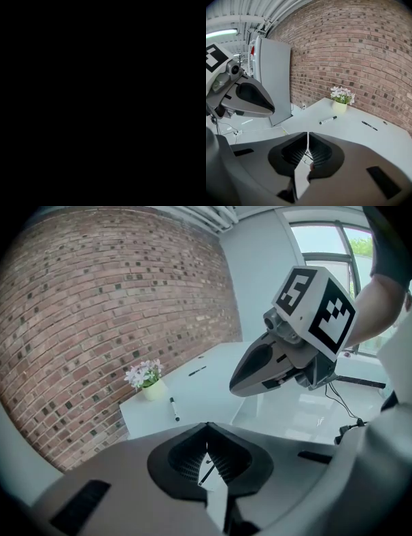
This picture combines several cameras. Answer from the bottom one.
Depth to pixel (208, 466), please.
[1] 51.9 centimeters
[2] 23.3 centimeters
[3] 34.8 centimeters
3
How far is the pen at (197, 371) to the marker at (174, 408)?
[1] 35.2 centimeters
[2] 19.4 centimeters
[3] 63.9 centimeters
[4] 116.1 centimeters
1
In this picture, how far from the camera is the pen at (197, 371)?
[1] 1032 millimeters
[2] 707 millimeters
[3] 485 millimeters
2
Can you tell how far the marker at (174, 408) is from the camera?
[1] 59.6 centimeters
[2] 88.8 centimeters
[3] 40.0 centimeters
3
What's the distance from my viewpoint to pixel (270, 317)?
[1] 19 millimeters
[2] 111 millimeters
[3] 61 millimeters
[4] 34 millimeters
2
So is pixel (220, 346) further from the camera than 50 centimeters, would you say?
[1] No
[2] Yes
2
